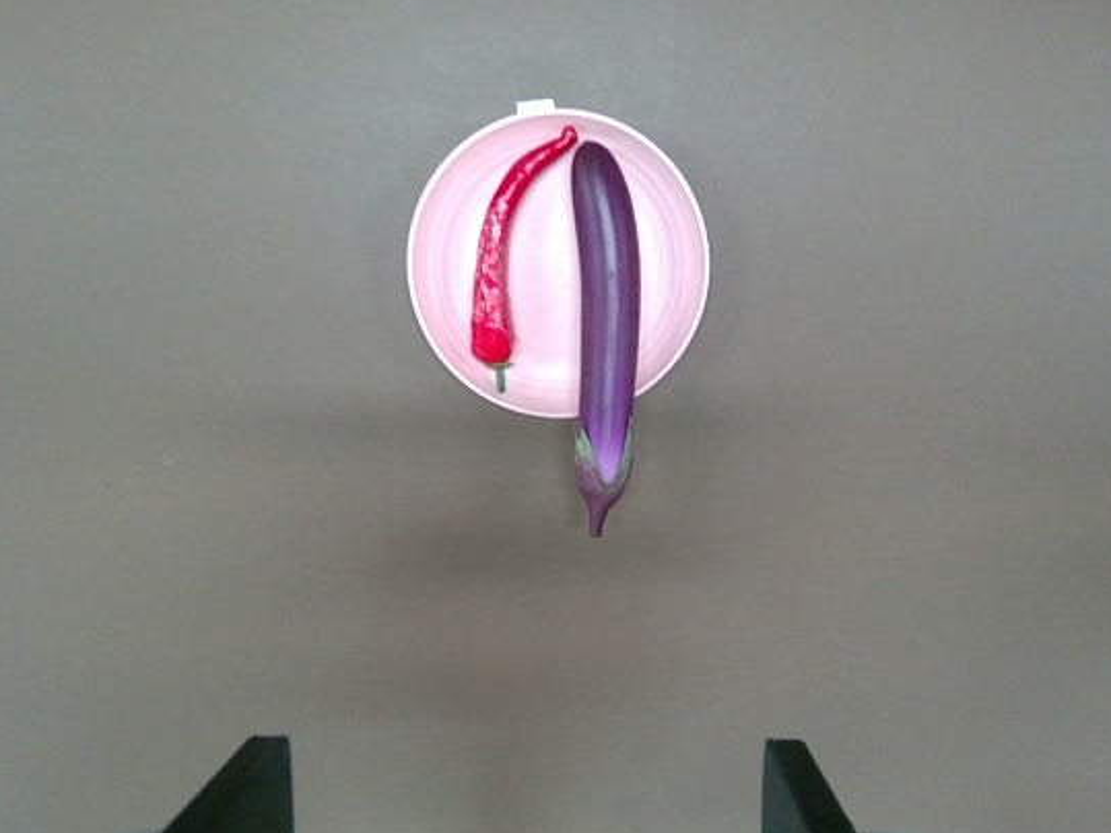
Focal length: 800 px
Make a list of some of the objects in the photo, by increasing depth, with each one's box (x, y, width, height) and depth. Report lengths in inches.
- purple eggplant: [571, 142, 70, 394]; 19.4 in
- red chili pepper: [472, 126, 105, 268]; 20.9 in
- pink plate: [408, 105, 301, 314]; 21.9 in

